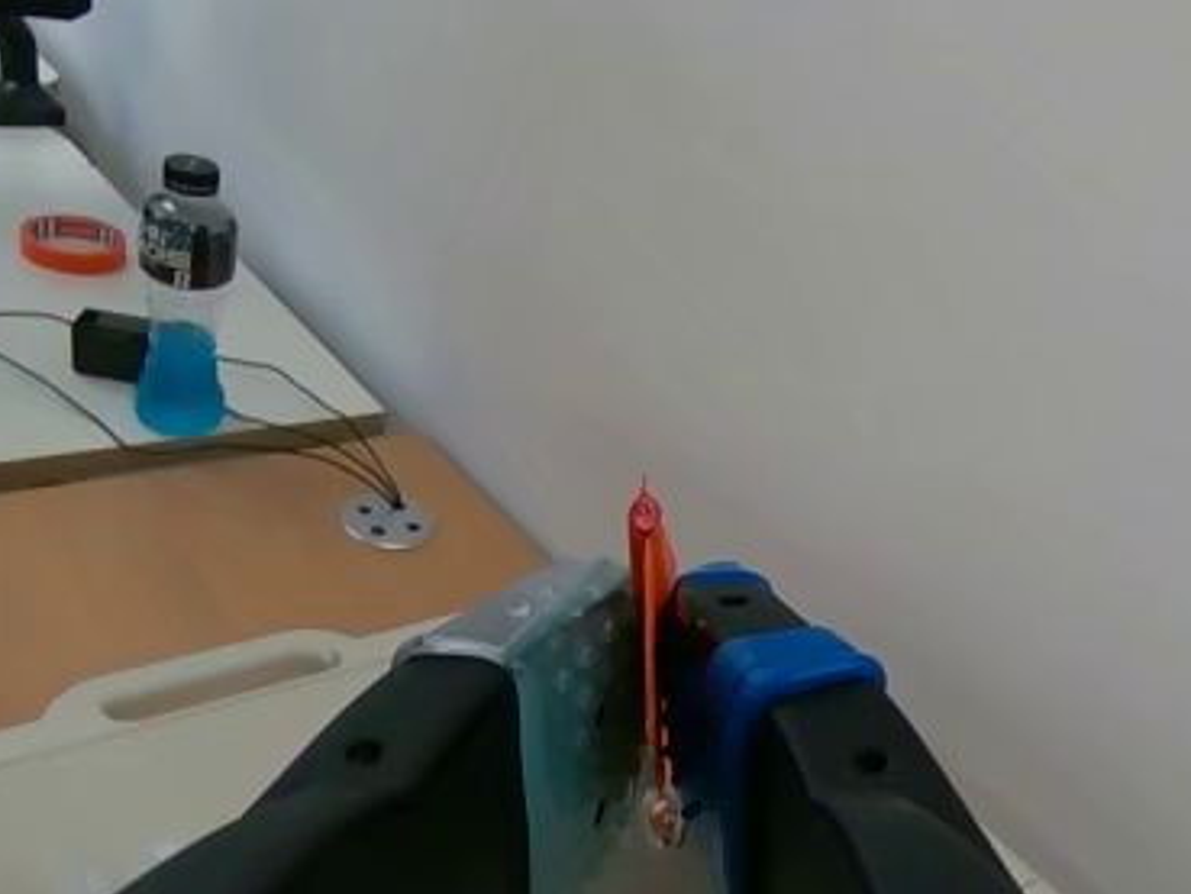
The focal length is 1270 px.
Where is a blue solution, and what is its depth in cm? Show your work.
Pixel: (182, 405)
Endpoints: (180, 324), (180, 437)
Span in pixels = 437 - 324 = 113 px
Real span ~ 9.2 cm
Distance from the camera = focal length * real span / span in pixels = 1270 * 9.2 / 113 = 103.4 cm
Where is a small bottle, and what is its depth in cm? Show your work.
Pixel: (188, 227)
Endpoints: (185, 437), (190, 156)
Span in pixels = sqrt((190 - 185)**2 + (437 - 156)**2) = 281 px
Real span ~ 22.8 cm
Distance from the camera = focal length * real span / span in pixels = 1270 * 22.8 / 281 = 103.0 cm
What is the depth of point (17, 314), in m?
1.100
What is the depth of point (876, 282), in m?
0.767
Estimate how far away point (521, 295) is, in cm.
101.4
